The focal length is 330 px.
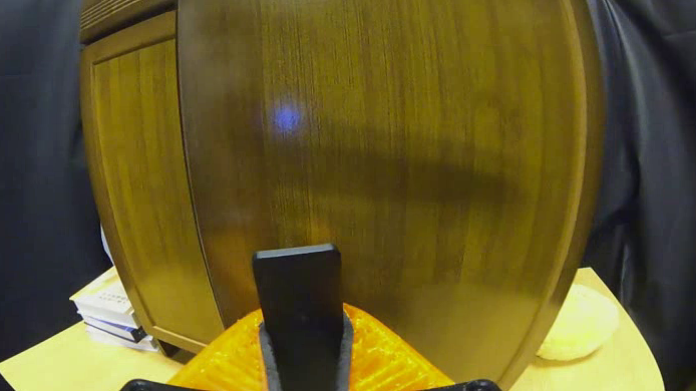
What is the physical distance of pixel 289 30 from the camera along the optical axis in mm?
111

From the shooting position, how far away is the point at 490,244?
138 mm

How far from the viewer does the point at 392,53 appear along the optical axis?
0.113 metres

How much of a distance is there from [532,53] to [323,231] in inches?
5.03

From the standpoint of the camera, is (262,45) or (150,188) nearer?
(262,45)

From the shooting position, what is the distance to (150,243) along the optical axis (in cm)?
19.7

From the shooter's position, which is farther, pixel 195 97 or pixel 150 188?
pixel 150 188

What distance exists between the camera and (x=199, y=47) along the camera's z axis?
106 millimetres

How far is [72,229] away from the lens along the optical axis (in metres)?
0.651

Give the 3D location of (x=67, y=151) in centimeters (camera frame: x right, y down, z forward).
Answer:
(-77.8, -12.2, 63.6)

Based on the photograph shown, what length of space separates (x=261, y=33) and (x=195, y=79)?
0.034 meters

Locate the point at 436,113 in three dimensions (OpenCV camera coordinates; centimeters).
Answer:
(3.6, -3.6, 12.0)

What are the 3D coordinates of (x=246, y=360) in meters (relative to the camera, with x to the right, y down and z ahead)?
(-0.031, 0.063, 0.090)

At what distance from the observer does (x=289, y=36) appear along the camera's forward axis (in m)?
0.112

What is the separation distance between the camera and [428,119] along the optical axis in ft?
0.398

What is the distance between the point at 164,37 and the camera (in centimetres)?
13.9

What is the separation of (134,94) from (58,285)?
2.886 ft

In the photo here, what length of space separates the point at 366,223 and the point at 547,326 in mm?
145

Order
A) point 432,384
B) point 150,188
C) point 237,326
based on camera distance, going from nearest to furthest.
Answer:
point 432,384 < point 237,326 < point 150,188

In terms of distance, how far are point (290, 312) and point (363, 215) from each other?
0.054 metres

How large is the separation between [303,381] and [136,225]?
17.0cm

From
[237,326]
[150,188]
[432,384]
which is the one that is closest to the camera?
[432,384]
